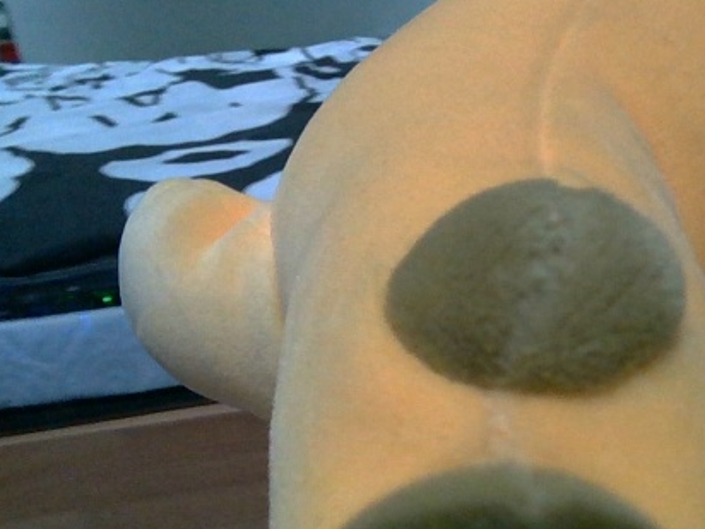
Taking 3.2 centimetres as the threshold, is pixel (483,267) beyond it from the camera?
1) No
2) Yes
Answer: 2
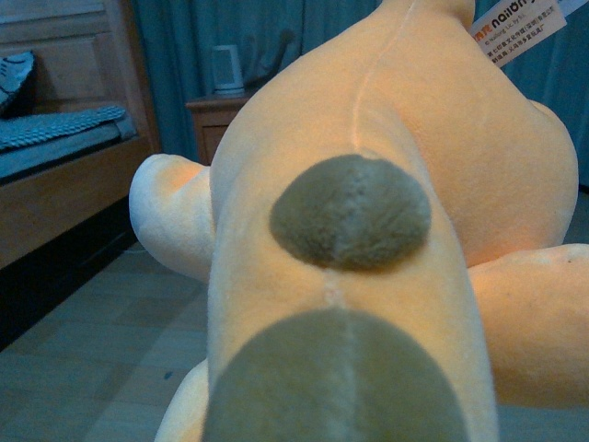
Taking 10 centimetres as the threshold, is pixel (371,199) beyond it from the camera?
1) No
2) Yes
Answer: 1
